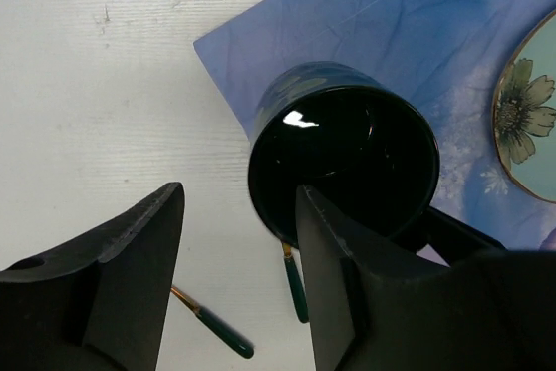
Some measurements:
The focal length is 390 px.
Operator: What distance along the pointing axis separates the jaws from the cloth located at (417, 0)? Report lengths in cm.
Robot: Approx. 22.4 centimetres
Operator: right shift needed to reach the cloth located at (417, 0)?
Robot: Yes
